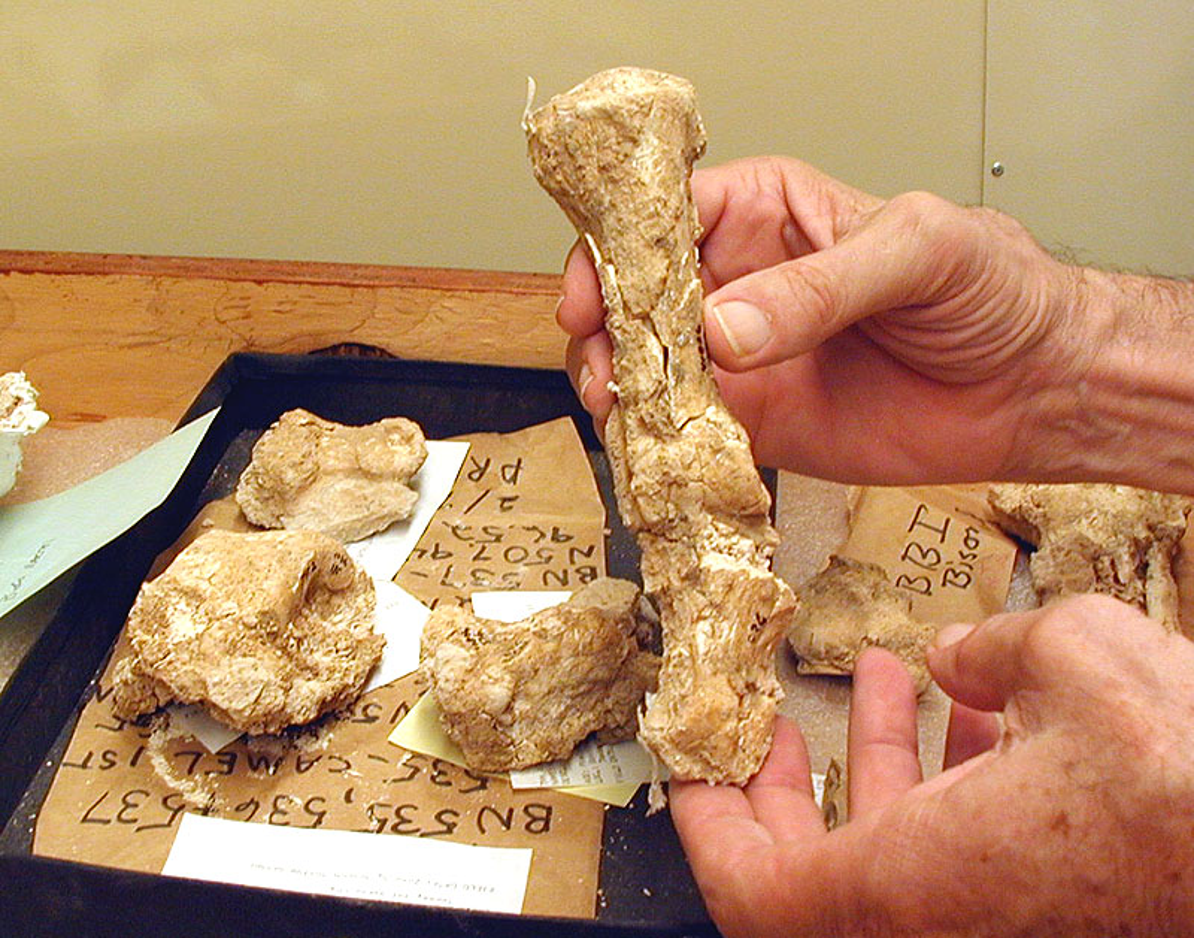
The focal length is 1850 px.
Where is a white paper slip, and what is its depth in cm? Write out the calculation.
Location: (352, 865)
Opposite edges: (173, 847), (526, 883)
Size in pixels = √((526 - 173)² + (883 - 847)²) = 355 px
Physical size ≈ 10.0 cm
Distance from the camera = focal length × physical size / size in pixels = 1850 × 10.0 / 355 = 52.1 cm
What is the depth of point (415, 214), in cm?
71.0
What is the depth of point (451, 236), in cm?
71.7
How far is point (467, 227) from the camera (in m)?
0.714
